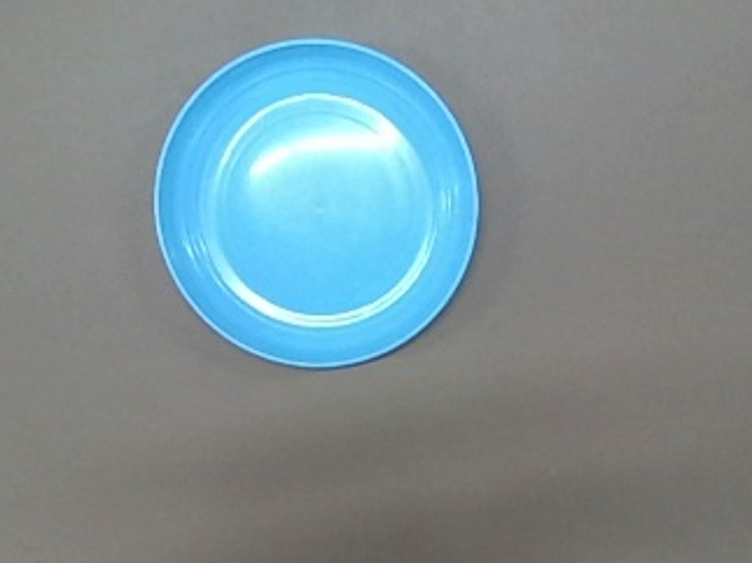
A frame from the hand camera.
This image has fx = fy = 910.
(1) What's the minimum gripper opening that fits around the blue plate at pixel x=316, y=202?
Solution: Roughly 19.6 cm.
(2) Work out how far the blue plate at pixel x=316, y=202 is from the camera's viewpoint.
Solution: 56.7 cm.
